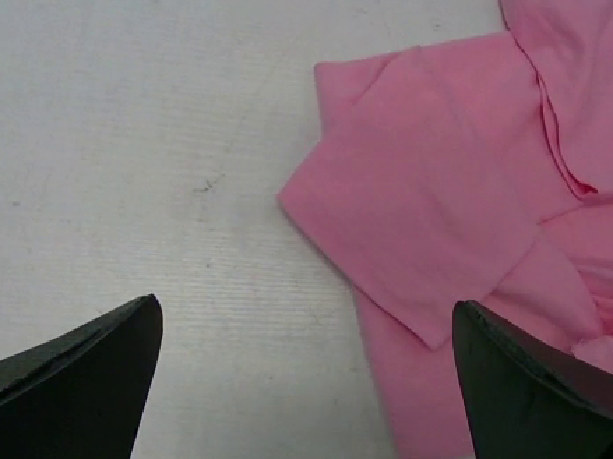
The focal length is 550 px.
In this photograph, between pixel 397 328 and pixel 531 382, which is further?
pixel 397 328

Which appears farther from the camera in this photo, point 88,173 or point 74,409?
point 88,173

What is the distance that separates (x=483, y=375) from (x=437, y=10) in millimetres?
294

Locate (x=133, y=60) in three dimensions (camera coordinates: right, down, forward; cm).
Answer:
(-10.4, -10.1, 33.5)

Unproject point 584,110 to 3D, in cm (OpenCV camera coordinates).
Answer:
(17.4, -7.4, 33.7)

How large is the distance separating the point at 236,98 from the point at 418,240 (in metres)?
0.137

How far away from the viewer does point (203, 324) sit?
0.994ft

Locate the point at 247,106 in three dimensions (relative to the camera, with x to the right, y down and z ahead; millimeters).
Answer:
(-35, -73, 332)

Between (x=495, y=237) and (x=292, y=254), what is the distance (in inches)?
4.61

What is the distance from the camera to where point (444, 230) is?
0.315 metres

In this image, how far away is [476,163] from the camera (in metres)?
0.318

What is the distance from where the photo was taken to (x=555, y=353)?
0.329 ft

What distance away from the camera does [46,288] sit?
0.304 meters

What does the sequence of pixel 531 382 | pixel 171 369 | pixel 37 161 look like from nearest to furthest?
pixel 531 382 < pixel 171 369 < pixel 37 161

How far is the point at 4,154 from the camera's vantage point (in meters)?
0.319

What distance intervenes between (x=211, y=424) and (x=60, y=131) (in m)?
0.188

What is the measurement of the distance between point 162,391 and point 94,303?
61 mm

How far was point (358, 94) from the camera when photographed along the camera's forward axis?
13.10 inches

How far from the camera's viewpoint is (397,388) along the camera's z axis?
29.8 cm

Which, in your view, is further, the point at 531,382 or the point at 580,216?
the point at 580,216

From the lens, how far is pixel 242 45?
1.117 feet

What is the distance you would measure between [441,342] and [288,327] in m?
0.086

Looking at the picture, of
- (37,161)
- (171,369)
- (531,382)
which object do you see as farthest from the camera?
(37,161)
